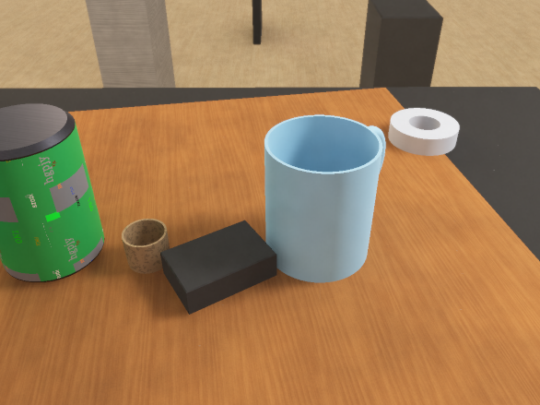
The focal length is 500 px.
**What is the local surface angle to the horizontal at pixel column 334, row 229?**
around 90°

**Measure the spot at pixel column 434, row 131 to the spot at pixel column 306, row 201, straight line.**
around 9.5 inches

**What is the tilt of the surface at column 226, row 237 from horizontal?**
around 0°

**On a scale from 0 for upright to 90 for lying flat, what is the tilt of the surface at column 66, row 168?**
around 0°

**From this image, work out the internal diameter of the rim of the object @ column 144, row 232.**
around 1.2 inches

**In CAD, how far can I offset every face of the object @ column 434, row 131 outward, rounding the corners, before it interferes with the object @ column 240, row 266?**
around 8.2 inches

